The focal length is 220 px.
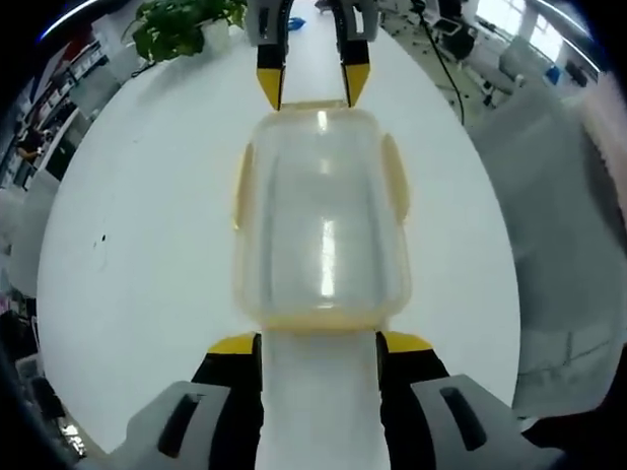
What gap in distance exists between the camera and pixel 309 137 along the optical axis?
24.9cm

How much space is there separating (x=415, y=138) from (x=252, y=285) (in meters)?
0.266

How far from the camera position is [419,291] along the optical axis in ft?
0.594

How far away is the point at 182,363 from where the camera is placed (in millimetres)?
165

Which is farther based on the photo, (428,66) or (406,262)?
(428,66)

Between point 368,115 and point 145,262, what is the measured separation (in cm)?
35.3

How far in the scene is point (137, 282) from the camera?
197 mm

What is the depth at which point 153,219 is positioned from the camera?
0.225 m

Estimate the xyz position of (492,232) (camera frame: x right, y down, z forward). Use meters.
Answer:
(0.216, -0.002, 0.194)

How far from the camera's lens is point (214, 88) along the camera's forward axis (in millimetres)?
323

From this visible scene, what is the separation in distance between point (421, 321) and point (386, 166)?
0.170 metres

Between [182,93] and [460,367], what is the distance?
66.2cm

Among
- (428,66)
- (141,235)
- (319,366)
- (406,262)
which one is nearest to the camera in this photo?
(319,366)

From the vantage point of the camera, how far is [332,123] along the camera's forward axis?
0.256 metres

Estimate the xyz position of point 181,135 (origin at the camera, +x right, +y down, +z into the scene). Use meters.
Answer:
(-0.219, -0.163, 0.278)

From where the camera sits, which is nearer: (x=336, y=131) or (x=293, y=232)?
(x=293, y=232)

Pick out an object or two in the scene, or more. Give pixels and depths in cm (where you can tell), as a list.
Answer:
- clear plastic food container (322, 218)
- potted plant (184, 18)
- round white table (138, 254): 21.0 cm
- side latches (396, 175): 22.5 cm

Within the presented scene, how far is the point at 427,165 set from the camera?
228 mm
